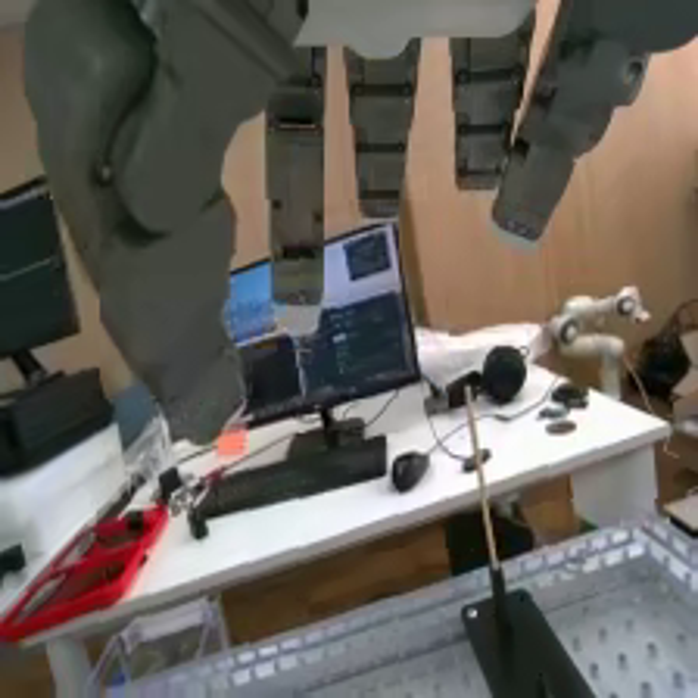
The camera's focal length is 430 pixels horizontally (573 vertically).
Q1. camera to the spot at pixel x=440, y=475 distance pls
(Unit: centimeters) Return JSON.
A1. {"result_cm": 85.4}

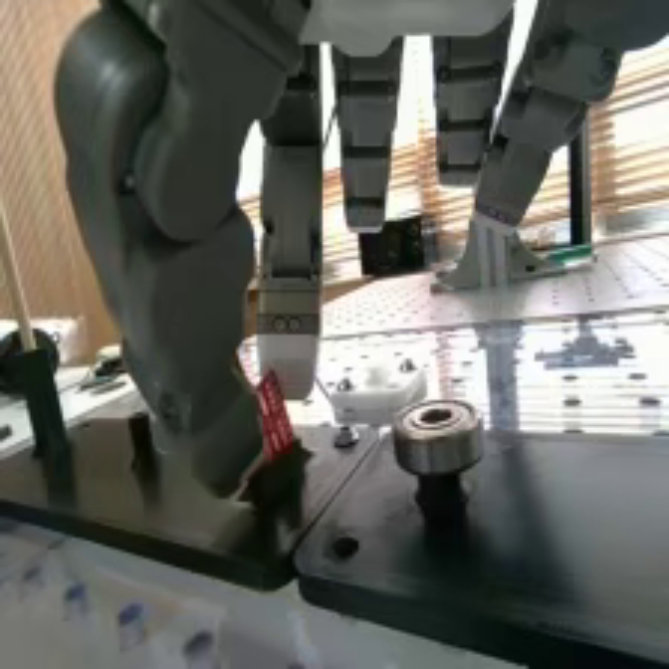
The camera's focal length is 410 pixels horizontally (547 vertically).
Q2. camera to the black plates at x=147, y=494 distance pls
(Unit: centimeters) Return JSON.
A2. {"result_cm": 14.7}

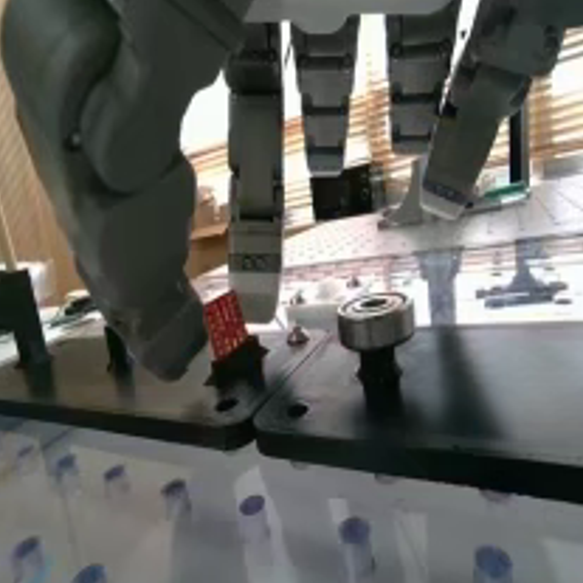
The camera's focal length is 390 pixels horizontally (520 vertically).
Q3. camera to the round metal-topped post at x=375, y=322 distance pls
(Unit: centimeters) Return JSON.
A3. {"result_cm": 11.2}

